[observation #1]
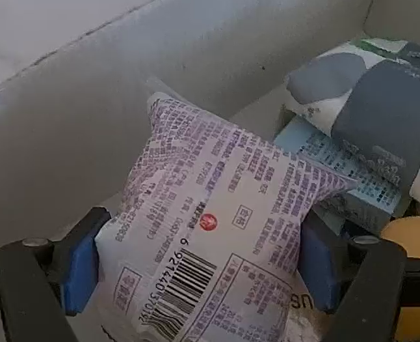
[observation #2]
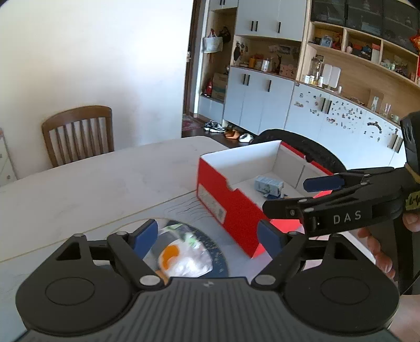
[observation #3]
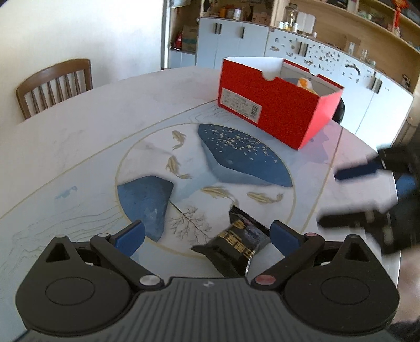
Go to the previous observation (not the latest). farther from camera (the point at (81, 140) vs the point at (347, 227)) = the point at (81, 140)
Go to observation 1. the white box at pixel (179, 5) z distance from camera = 18 centimetres
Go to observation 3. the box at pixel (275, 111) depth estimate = 32 centimetres
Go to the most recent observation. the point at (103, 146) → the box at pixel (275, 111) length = 30 centimetres
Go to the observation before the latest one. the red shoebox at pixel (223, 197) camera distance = 37 centimetres
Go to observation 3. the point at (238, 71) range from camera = 34 centimetres
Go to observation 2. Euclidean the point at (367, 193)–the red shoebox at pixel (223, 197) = 28 centimetres
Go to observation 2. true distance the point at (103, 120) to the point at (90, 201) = 83 centimetres
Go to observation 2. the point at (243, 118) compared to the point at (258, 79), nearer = the point at (258, 79)
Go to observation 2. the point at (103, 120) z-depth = 104 centimetres
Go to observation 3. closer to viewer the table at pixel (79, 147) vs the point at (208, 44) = the table at pixel (79, 147)
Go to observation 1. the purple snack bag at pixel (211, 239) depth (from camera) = 13 centimetres
